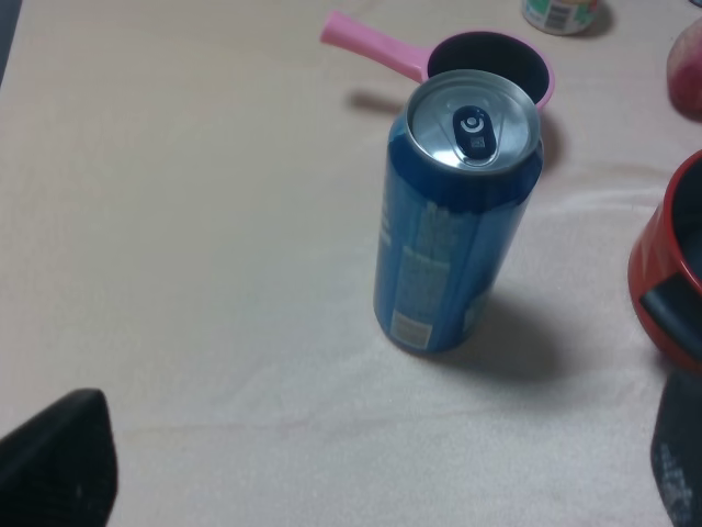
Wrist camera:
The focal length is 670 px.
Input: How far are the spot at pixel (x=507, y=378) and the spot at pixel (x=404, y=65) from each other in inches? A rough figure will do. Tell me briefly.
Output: About 9 inches.
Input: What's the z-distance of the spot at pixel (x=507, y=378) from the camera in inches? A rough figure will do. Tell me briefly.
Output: 15 inches or so.
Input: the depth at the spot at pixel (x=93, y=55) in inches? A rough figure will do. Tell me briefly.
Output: About 21 inches.
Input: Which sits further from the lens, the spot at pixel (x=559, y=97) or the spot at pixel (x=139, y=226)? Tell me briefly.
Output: The spot at pixel (x=559, y=97) is further away.
